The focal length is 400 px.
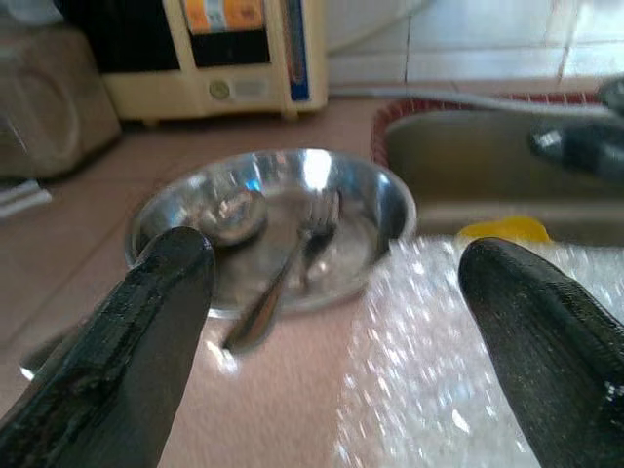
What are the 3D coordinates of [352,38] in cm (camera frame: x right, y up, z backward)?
(5.1, 24.5, -49.2)

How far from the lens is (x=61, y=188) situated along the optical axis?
0.333 metres

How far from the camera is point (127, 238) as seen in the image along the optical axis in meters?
0.217

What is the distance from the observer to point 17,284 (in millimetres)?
239

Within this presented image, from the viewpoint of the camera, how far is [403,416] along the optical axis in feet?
0.427

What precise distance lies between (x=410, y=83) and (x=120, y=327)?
1.706ft

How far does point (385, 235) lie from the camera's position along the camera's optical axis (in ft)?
0.740

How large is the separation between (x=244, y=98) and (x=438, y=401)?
0.330 metres

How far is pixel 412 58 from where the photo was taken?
50.1 cm

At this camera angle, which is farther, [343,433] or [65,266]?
[65,266]

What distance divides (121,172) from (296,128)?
0.172 m

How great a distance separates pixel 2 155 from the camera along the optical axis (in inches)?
12.56

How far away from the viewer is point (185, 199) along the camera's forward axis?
253 mm

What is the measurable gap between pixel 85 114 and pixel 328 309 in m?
0.295

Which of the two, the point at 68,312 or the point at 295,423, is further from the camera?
the point at 68,312

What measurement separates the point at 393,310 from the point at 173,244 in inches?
3.80

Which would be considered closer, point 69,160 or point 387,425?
point 387,425

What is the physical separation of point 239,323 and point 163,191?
0.123m

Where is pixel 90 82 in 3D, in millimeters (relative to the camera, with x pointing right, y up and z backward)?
(-199, 135, -351)

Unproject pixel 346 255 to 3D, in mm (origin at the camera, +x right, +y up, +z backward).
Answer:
(21, -14, -235)

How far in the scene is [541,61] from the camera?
19.27 inches

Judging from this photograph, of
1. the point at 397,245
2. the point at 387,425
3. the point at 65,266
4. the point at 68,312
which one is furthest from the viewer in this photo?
the point at 65,266

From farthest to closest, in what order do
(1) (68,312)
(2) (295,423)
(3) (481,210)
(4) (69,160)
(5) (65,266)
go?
(3) (481,210) > (4) (69,160) > (5) (65,266) > (1) (68,312) > (2) (295,423)
